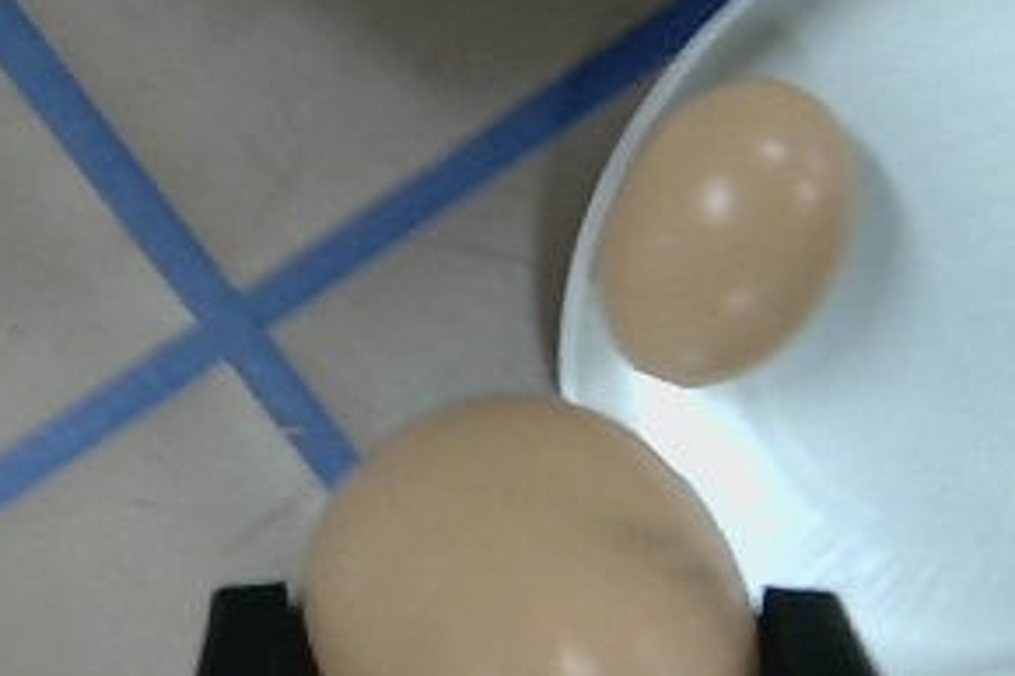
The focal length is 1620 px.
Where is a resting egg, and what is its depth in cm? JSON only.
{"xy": [722, 236], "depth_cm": 29.0}
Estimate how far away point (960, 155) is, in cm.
29.9
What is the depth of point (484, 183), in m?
0.304
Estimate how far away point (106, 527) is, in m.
0.320
